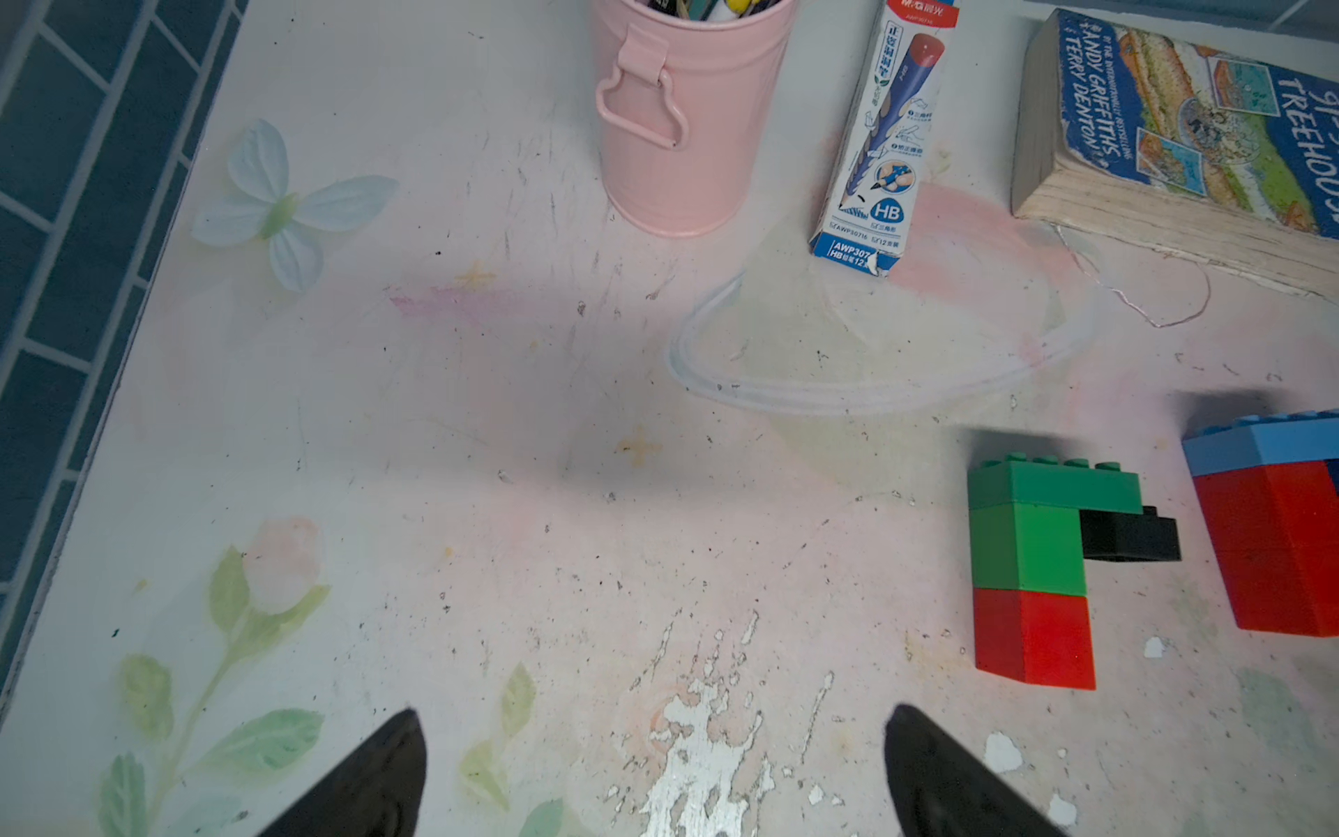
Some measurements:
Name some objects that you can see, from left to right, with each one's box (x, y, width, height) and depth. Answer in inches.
1. pink metal bucket: [591, 0, 208, 237]; 8.2 in
2. pencil box: [810, 0, 149, 276]; 11.0 in
3. green and red block: [968, 454, 212, 236]; 8.9 in

